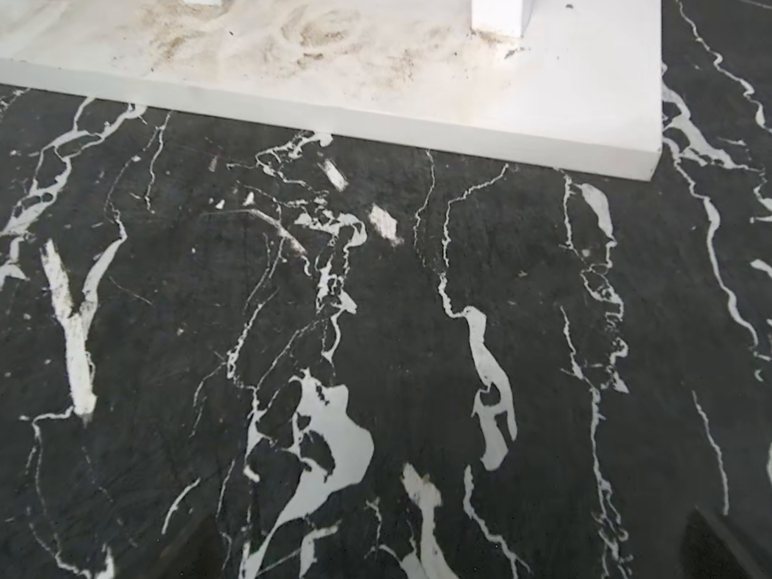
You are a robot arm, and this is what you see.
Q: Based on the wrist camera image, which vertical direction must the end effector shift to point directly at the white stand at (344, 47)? Up
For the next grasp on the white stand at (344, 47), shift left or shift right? Left
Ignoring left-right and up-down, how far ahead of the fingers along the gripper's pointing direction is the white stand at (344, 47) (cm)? 19.9 centimetres
